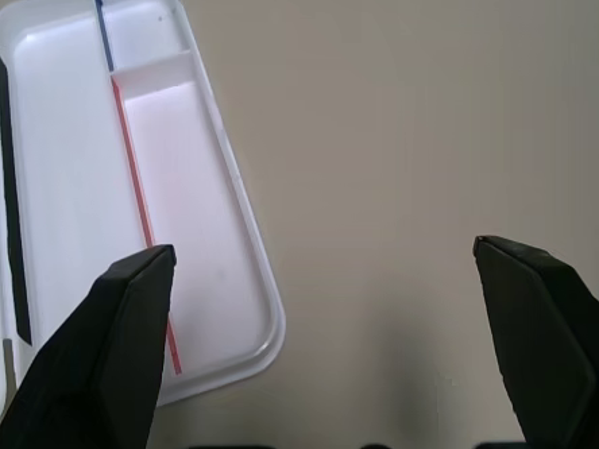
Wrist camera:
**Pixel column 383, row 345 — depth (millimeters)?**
176 millimetres

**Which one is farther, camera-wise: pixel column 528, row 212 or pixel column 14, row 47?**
pixel column 14, row 47

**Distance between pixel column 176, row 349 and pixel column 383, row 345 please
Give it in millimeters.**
69 millimetres

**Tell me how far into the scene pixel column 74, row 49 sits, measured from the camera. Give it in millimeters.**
245 millimetres

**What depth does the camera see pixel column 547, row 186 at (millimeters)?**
204 millimetres

